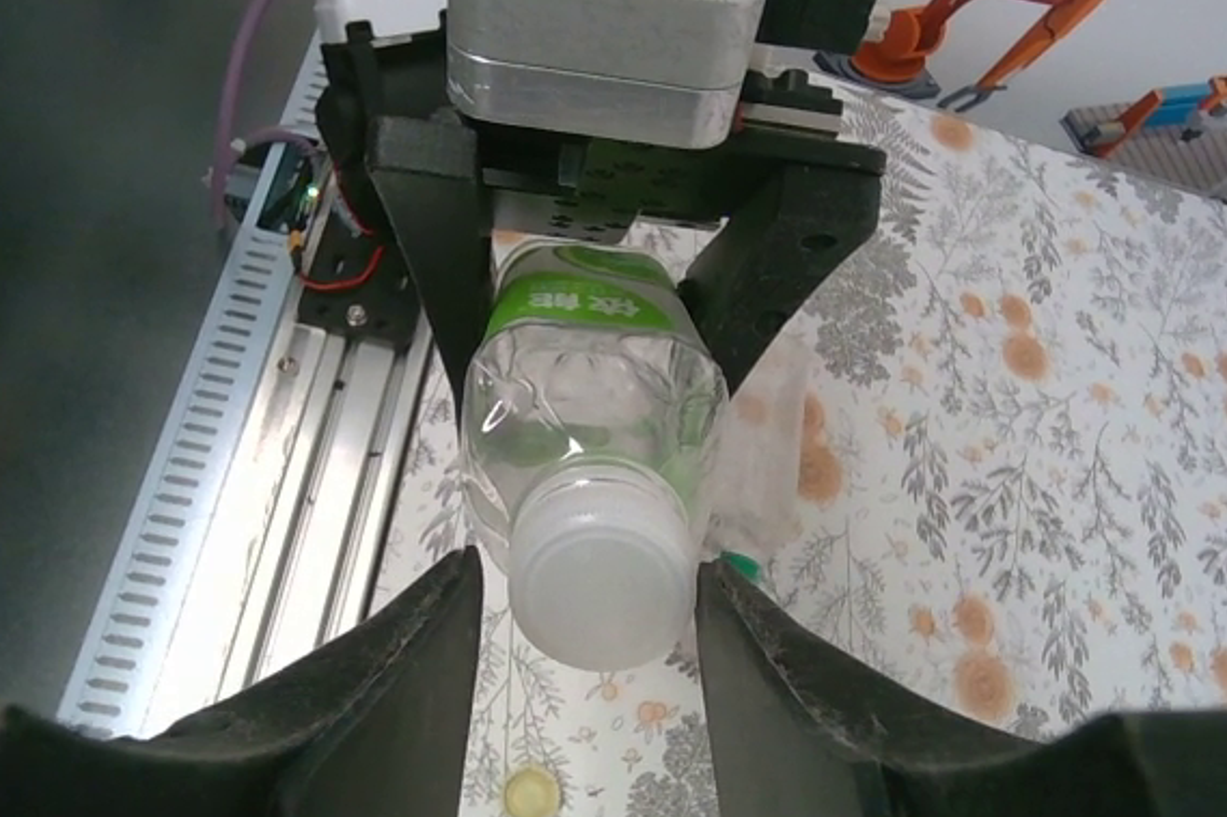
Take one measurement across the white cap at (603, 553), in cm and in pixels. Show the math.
Physical span ≈ 3.7 cm
Opposite edges: (603, 464), (603, 671)
Span in pixels = 671 - 464 = 207 px
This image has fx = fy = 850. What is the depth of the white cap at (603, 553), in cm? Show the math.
Depth = focal length · physical span / span in pixels = 850 · 3.7 / 207 = 15.2 cm
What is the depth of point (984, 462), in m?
0.598
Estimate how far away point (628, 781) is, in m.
0.461
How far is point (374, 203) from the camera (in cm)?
50.8
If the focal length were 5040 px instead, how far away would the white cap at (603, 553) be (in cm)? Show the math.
Depth = focal length · physical span / span in pixels = 5040 · 3.7 / 207 = 90.1 cm
